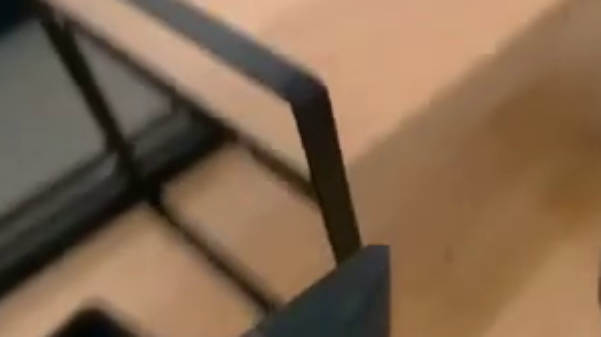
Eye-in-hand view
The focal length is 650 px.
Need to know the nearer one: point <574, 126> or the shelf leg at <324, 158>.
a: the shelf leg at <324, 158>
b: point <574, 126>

a: the shelf leg at <324, 158>

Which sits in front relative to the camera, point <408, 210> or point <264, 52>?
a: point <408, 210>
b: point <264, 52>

b: point <264, 52>

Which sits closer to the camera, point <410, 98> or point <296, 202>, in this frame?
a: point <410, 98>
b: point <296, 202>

a: point <410, 98>

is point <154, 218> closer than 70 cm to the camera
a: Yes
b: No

a: Yes

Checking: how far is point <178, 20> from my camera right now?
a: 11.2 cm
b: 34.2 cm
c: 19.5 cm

c: 19.5 cm

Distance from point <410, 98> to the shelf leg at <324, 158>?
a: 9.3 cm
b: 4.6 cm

b: 4.6 cm

